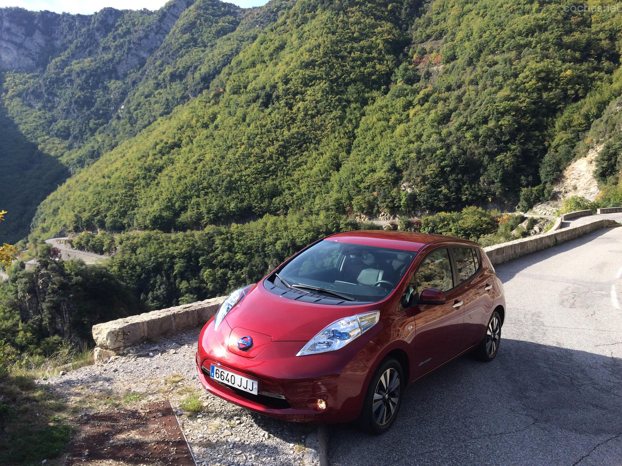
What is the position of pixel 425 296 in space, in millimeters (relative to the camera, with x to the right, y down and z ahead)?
(1013, 560, 3482)

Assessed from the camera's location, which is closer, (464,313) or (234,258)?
(464,313)

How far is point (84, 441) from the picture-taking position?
2752 millimetres

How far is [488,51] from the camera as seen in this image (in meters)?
75.7

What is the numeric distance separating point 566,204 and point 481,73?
1825 inches

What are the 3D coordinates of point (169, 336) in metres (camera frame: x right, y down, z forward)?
(-1.97, 1.45, 5.46)

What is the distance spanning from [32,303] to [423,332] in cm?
3425

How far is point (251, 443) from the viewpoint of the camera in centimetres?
291

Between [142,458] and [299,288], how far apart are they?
179 centimetres

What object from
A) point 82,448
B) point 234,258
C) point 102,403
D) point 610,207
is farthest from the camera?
point 234,258

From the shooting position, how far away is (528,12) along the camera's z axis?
7525cm

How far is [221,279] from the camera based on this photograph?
2205 inches

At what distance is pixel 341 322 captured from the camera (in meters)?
3.04

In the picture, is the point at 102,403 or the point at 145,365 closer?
the point at 102,403

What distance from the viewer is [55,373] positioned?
437 centimetres

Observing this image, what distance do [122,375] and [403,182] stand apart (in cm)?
6542

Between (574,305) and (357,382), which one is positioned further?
(574,305)

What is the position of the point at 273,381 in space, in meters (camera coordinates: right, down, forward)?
(-0.27, 1.06, 2.79)

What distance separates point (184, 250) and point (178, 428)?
197 ft

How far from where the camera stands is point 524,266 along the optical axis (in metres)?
10.8

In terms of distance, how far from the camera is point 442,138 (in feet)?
216

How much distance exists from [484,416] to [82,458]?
10.5 ft

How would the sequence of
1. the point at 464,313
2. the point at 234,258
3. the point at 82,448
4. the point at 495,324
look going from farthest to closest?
the point at 234,258, the point at 495,324, the point at 464,313, the point at 82,448
